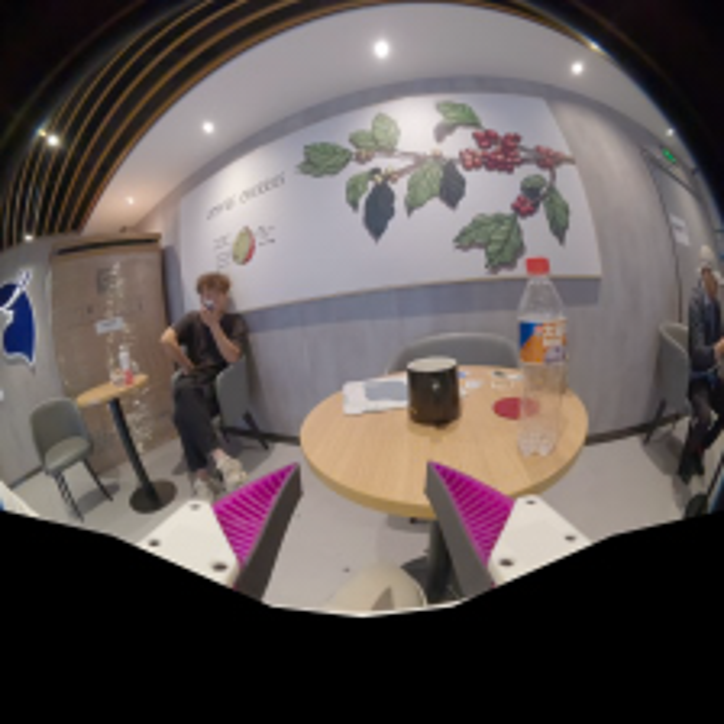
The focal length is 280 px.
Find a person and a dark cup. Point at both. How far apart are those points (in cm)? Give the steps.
Person: at (208, 357), depth ≈ 171.6 cm
Dark cup: at (431, 392), depth ≈ 44.1 cm
Offset across the image ≈ 115.1 cm
Depth offset = 171.6 − 44.1 = 127.5 cm
Distance = √(offset across the image² + depth offset²) = √(115.1² + 127.5²) = 171.8 cm
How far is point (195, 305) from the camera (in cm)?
202.4
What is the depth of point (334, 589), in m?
0.797
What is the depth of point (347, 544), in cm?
104.6
